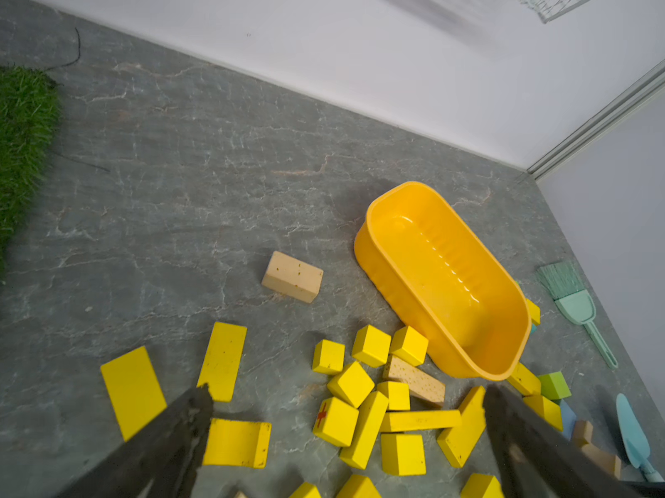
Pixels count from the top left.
Q: Distance of pixel (41, 83) relative to pixel (574, 128)?
A. 994 millimeters B. 2035 millimeters C. 485 millimeters D. 237 millimeters
A: A. 994 millimeters
Q: Tell me the distance between the camera and pixel (56, 25).
A. 227 millimeters B. 372 millimeters
A: B. 372 millimeters
Q: Which is nearer to the camera, would you say: pixel (513, 301) or pixel (264, 392)?
A. pixel (513, 301) B. pixel (264, 392)
A: B. pixel (264, 392)
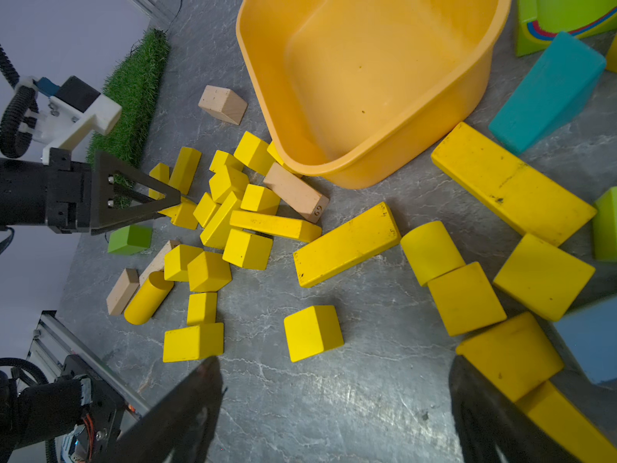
Q: Distance of pixel (379, 54) relative to pixel (130, 31)?
A. 463 millimeters B. 291 millimeters C. 738 millimeters D. 1175 millimeters
A: C. 738 millimeters
Q: Tell me the distance between the camera and pixel (340, 54).
A. 260 millimeters B. 171 millimeters C. 112 millimeters D. 395 millimeters
A: A. 260 millimeters
Q: Which is nearer to the camera, would you say: pixel (496, 218) or pixel (90, 254)?
A. pixel (496, 218) B. pixel (90, 254)
A: A. pixel (496, 218)
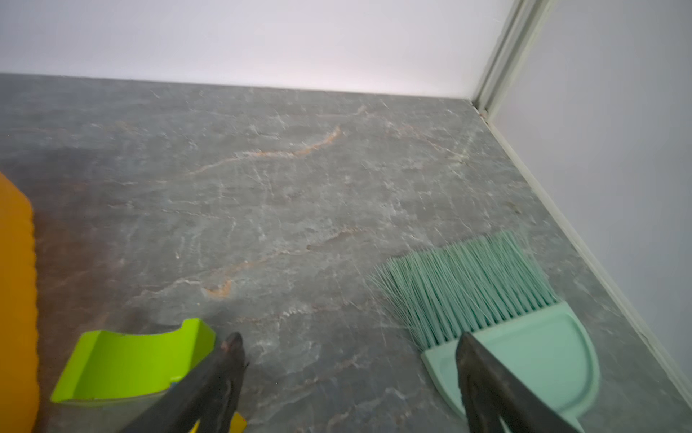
Q: Distance of pixel (247, 259) relative to pixel (462, 39)?
A. 128 millimeters B. 402 millimeters C. 72 millimeters D. 227 millimeters
A: B. 402 millimeters
Q: Tell me the distance between the camera and pixel (553, 208).
A. 97 millimeters B. 60 millimeters C. 157 millimeters D. 255 millimeters
A: D. 255 millimeters
Q: Which is nearer to the camera, would you say: pixel (572, 166) or pixel (182, 412)?
A. pixel (572, 166) B. pixel (182, 412)
A: B. pixel (182, 412)
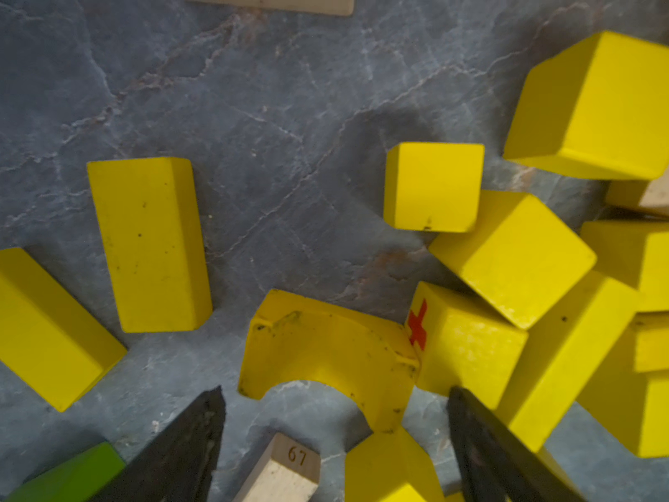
Q: Distance of pixel (171, 107) relative to pixel (338, 352)?
A. 221 millimeters B. 110 millimeters
A: B. 110 millimeters
Q: Tell me the distance between the camera and pixel (398, 341).
A. 107 millimeters B. 174 millimeters
A: A. 107 millimeters
